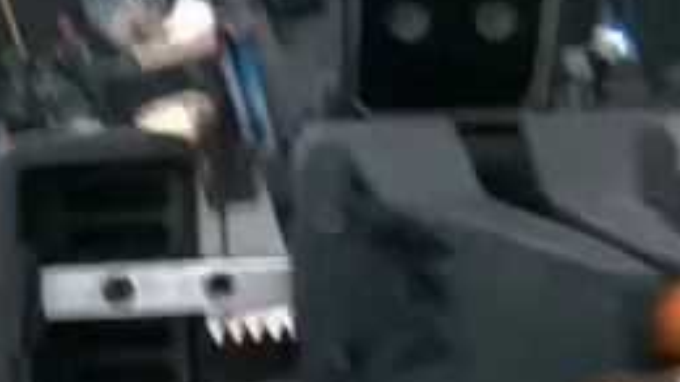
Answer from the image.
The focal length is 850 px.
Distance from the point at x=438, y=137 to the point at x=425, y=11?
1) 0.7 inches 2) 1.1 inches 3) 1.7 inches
3
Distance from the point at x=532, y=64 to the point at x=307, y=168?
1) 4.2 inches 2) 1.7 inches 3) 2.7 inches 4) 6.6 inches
3
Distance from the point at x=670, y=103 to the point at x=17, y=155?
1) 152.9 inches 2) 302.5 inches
1
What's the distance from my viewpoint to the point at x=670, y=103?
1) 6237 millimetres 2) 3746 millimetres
2
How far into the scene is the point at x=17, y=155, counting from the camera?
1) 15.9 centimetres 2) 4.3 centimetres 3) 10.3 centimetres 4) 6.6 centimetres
1
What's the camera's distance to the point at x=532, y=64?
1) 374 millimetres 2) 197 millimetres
2
